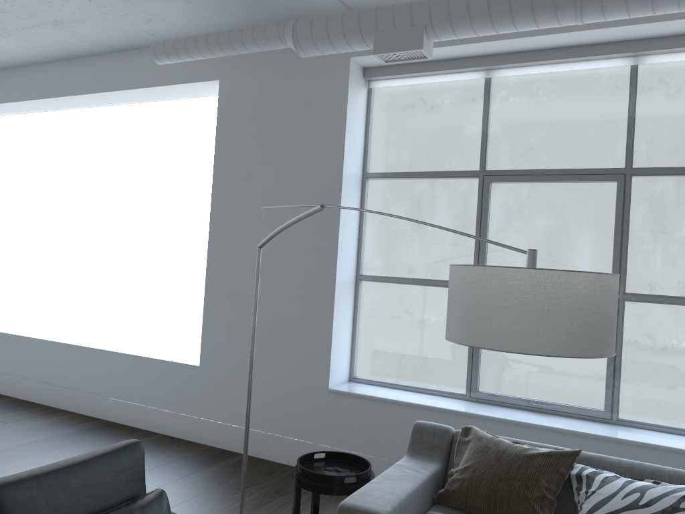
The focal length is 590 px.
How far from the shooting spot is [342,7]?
4.07 metres

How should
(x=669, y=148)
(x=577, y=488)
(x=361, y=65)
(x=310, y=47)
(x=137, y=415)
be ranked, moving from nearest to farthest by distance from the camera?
(x=577, y=488) → (x=310, y=47) → (x=361, y=65) → (x=137, y=415) → (x=669, y=148)

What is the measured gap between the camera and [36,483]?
195 centimetres

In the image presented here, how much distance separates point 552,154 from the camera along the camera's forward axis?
61.5 ft

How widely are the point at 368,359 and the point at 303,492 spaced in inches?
480

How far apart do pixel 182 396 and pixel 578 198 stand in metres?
16.7

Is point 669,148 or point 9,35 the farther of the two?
point 669,148

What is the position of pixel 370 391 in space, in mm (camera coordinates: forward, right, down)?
(4124, 198, 937)

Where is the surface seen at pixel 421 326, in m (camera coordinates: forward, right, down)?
(16.34, 2.18, 1.91)

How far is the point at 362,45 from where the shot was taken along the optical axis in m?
3.46

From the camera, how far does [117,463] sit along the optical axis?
2241 millimetres

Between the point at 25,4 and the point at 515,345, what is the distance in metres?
4.55

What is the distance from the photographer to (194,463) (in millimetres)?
4172

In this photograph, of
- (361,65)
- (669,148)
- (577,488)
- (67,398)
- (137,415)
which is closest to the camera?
(577,488)

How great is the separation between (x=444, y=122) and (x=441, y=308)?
224 inches

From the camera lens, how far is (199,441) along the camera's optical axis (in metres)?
4.63

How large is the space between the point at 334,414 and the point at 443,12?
2.65m

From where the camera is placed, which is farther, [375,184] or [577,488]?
[375,184]

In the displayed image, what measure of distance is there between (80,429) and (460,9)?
4.19 meters

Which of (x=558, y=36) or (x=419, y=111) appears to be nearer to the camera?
(x=558, y=36)

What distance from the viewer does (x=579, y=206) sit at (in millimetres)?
18774

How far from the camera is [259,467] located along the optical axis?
4.18 meters

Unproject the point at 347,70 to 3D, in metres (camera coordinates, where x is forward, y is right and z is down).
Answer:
(4.21, 0.04, -1.32)
